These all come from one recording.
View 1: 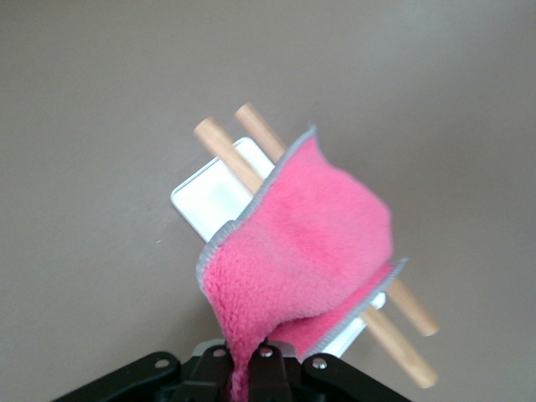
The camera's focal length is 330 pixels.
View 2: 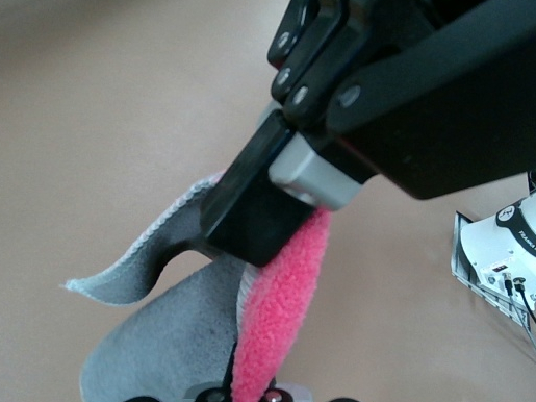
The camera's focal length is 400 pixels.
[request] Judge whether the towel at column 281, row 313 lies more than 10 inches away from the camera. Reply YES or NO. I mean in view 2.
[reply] NO
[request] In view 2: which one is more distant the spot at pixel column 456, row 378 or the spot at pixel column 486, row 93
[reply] the spot at pixel column 456, row 378
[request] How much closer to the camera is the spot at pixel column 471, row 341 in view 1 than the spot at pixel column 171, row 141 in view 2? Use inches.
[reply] 10.0 inches
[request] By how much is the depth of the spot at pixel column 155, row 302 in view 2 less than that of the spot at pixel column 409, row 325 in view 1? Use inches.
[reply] 7.3 inches
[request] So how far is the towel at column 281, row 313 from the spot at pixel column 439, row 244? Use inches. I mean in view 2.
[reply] 30.6 inches
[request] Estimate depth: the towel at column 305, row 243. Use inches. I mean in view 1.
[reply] 7.1 inches
